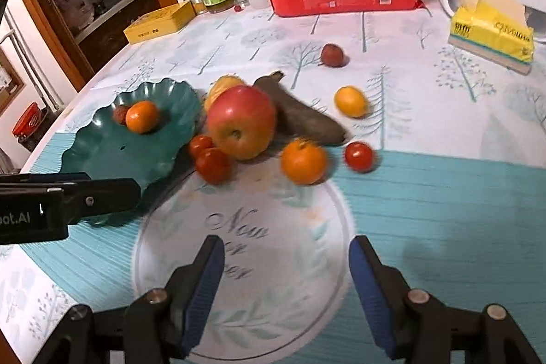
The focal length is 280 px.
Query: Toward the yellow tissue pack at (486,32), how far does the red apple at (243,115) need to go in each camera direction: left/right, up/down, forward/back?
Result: 0.319 m right, 0.146 m up and 0.049 m forward
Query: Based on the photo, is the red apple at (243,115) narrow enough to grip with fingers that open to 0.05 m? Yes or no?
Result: No
